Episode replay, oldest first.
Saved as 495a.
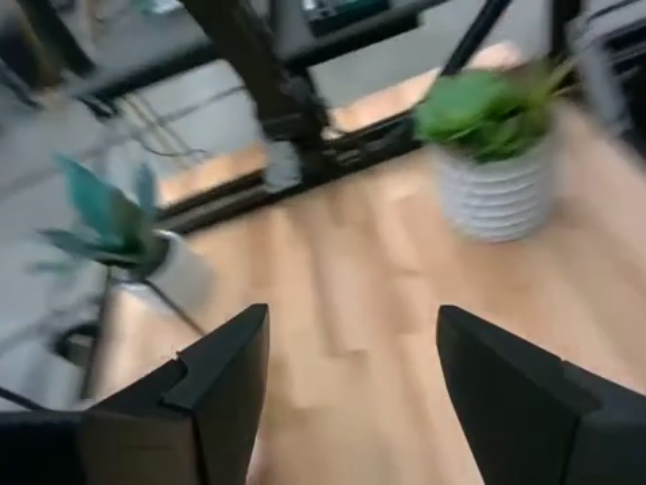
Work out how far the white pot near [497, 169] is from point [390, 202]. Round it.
It's about 18 cm.

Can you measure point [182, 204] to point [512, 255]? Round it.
They're about 52 cm apart.

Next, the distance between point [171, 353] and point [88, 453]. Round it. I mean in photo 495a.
Close to 58 cm.

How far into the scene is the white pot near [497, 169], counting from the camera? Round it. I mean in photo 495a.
The camera is 45 cm from the white pot near [497, 169].

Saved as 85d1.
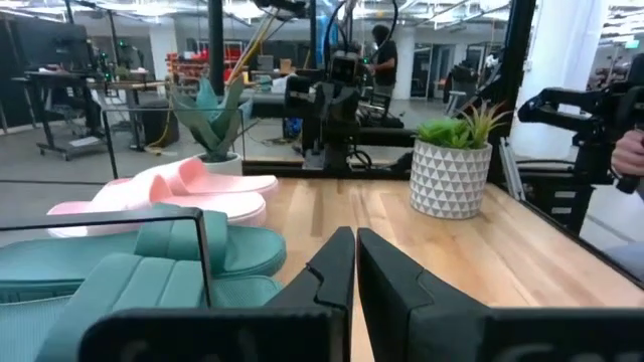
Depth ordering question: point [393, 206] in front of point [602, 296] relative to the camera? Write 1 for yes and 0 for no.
0

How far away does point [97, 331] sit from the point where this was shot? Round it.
Looks like 3 cm.

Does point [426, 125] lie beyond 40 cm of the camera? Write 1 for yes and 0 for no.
1

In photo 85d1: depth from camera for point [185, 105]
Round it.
It's 66 cm away.

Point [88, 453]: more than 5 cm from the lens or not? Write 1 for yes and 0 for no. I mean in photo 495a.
0

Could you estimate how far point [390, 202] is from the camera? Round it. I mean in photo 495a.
61 cm.

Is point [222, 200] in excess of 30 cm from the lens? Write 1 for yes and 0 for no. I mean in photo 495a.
1

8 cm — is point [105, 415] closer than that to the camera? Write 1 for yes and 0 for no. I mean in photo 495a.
1

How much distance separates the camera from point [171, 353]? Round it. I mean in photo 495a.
Somewhere near 57 cm.

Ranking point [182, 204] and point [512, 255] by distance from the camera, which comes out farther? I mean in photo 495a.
point [182, 204]

